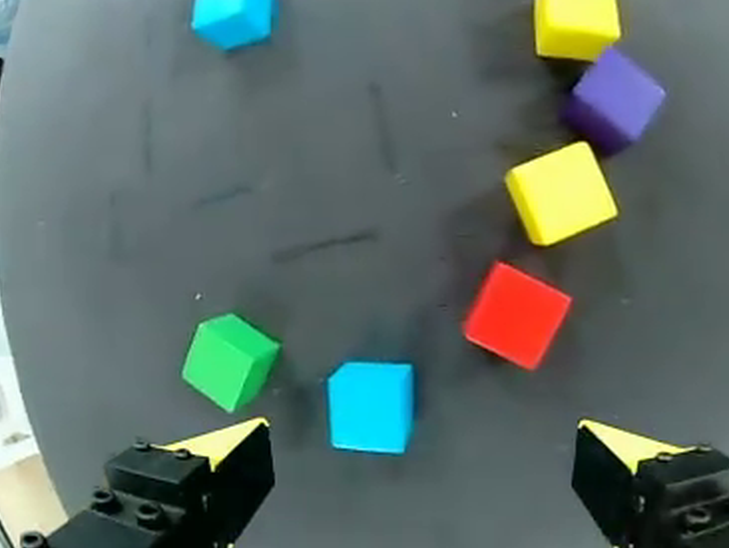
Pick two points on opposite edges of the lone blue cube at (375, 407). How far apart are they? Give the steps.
Physical size ≈ 3.4 cm
Edge pixels: (327, 407), (413, 407)
Size in pixels = 413 − 327 = 86 px
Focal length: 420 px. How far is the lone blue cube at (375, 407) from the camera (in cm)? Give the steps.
Depth = focal length × physical size ÷ size in pixels = 420 × 3.4 ÷ 86 = 16.6 cm
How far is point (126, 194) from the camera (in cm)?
19.4
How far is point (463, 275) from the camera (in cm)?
17.6
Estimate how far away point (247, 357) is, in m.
0.161
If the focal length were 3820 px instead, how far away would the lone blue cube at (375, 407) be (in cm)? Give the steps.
Depth = focal length × physical size ÷ size in pixels = 3820 × 3.4 ÷ 86 = 151.0 cm
